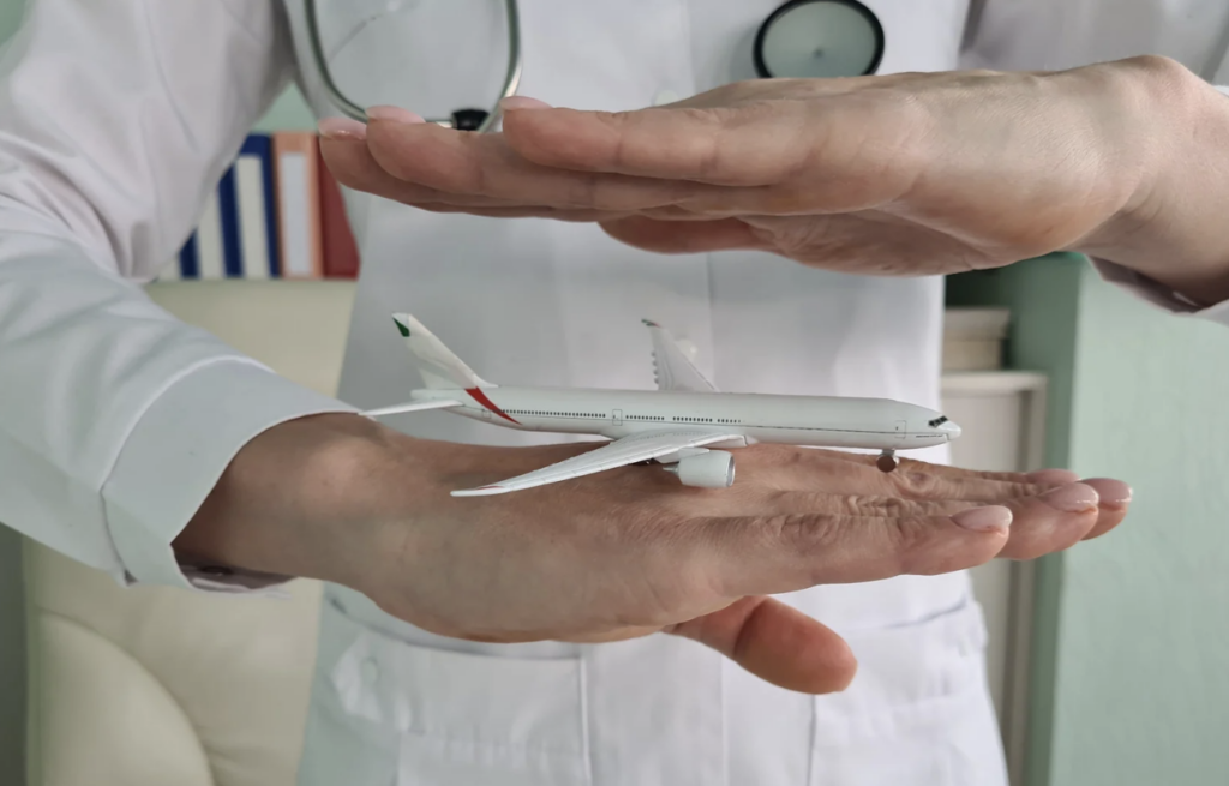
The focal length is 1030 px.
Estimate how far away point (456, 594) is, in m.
0.176
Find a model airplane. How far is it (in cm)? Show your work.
Position in the image: (663, 417)
Endpoints: (367, 412), (953, 436)
Apparent size = √((953 − 367)² + (436 − 412)²) = 586 px
Actual size ≈ 13.2 cm
Distance = focal length × actual size / apparent size = 1030 × 13.2 / 586 = 23.2 cm
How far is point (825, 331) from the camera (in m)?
0.259
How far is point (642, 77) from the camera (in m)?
0.256
